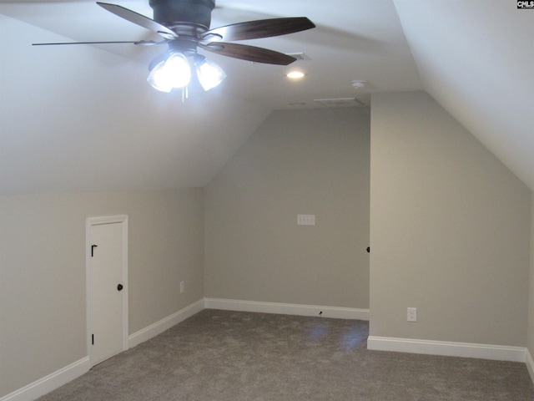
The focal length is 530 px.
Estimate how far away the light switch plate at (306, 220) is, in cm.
600.4
